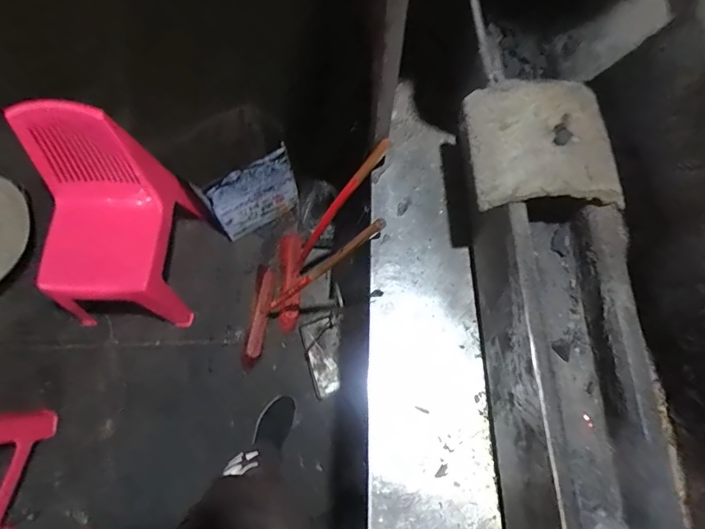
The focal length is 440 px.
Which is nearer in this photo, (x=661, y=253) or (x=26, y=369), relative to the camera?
(x=661, y=253)

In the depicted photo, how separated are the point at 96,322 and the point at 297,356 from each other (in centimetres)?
69.4

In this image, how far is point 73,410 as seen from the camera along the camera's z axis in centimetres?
150.2

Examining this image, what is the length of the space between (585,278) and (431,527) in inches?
17.62

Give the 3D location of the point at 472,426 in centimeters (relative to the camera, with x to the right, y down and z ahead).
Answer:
(19.9, 26.7, 72.8)

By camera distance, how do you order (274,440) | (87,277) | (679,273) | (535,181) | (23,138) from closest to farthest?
(535,181), (679,273), (23,138), (87,277), (274,440)

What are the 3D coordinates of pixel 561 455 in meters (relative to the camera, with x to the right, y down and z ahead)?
(0.255, 0.232, 0.538)

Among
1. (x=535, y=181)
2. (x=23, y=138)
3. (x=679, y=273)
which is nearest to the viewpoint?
(x=535, y=181)

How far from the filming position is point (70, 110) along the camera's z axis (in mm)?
1098

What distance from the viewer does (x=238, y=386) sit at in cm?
149.2

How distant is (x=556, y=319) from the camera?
0.680 metres

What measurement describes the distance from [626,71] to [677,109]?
127mm

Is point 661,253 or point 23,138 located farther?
point 23,138

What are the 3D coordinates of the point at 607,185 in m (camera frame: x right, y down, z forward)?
(0.366, -0.114, 0.634)

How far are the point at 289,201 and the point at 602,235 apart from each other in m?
1.144

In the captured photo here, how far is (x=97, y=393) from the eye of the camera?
150.3 cm

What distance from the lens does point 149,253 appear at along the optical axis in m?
1.317

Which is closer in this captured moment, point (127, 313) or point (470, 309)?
point (470, 309)

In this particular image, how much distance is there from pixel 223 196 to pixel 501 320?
990mm

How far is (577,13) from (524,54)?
9.4 centimetres

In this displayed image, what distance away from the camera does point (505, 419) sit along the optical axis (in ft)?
2.197

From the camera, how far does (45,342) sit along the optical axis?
149.3 centimetres

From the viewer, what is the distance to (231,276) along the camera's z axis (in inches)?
62.13
